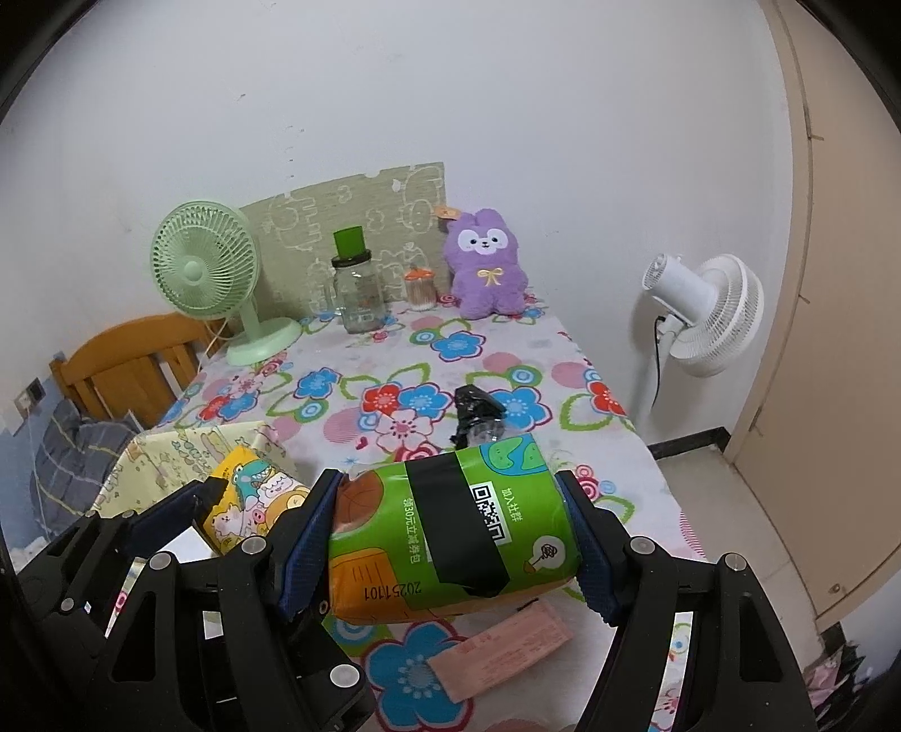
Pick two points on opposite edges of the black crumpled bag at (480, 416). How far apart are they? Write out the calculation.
True size ≈ 5.2 cm
Endpoints: (457, 416), (505, 418)
Size in pixels = √((505 − 457)² + (418 − 416)²) = 48 px
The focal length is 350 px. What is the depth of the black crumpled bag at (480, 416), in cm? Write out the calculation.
Depth = focal length × true size ÷ size in pixels = 350 × 5.2 ÷ 48 = 37.9 cm
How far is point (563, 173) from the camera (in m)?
0.596
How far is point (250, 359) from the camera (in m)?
0.584
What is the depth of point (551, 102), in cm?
50.5
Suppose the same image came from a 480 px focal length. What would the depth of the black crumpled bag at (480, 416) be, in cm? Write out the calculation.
Depth = focal length × true size ÷ size in pixels = 480 × 5.2 ÷ 48 = 52.0 cm
